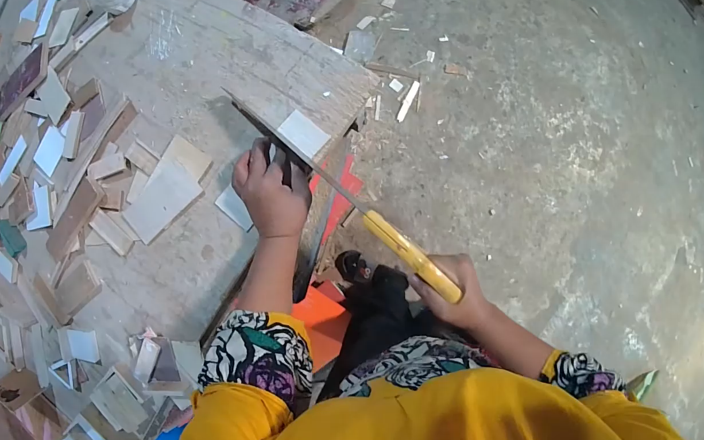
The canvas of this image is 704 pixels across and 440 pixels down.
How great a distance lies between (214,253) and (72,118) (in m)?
0.389

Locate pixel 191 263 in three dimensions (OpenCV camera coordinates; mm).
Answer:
(-244, 62, 497)

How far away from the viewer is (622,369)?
47.81 inches

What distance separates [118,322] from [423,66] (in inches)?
46.09

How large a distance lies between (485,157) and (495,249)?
1.065ft

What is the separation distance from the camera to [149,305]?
0.506m

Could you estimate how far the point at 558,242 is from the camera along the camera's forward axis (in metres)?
1.183

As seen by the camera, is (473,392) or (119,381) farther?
(119,381)

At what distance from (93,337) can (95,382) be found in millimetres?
106

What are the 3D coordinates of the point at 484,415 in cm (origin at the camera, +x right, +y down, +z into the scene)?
(10.6, 14.7, 22.9)

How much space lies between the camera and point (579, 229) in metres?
1.178

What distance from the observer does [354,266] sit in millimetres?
1204

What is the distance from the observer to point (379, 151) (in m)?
1.198

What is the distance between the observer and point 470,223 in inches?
46.97

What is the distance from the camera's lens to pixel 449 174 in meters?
1.192

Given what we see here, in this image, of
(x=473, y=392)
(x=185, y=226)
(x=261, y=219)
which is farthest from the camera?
(x=185, y=226)

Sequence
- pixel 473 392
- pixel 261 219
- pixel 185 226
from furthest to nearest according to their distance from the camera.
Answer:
pixel 185 226
pixel 261 219
pixel 473 392

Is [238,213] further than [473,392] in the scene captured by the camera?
Yes

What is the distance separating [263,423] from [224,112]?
1.375ft

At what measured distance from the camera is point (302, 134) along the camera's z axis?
0.476 m

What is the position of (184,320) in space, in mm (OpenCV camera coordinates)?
(-267, 156, 503)

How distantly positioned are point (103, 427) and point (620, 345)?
1888 millimetres
